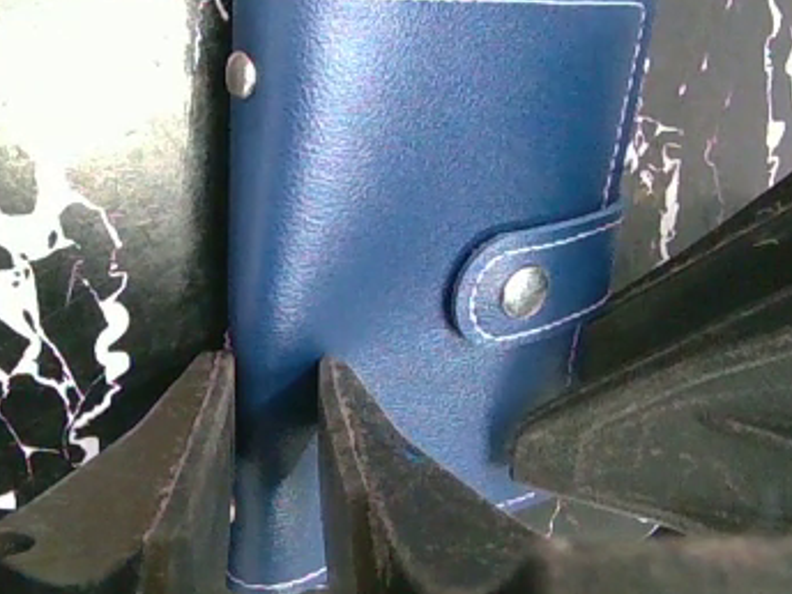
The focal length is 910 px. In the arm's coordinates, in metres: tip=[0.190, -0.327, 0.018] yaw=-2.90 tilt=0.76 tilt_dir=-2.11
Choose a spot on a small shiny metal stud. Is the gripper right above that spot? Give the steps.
Small shiny metal stud: at (523, 295)
Going straight down, the gripper lands at: (273, 377)
Offset right in the image ≈ 0.040 m
Offset up in the image ≈ 0.011 m
Image right, in the arm's axes = (cos(yaw), sin(yaw)) = (cos(-2.90), sin(-2.90)) = (-0.971, -0.239)
Image up, in the arm's axes = (-sin(yaw), cos(yaw)) = (0.239, -0.971)
Move = offset right * image right + offset up * image up = 0.040 * (-0.971, -0.239) + 0.011 * (0.239, -0.971) = (-0.036, -0.020) m
New position = tip + move = (0.190, -0.327) + (-0.036, -0.020) = (0.154, -0.347) m
Distance to move = sqrt((-0.036)^2 + (-0.020)^2) = 0.041 m
Lined up (within 0.02 m)? 0.041 >= 0.02, so no
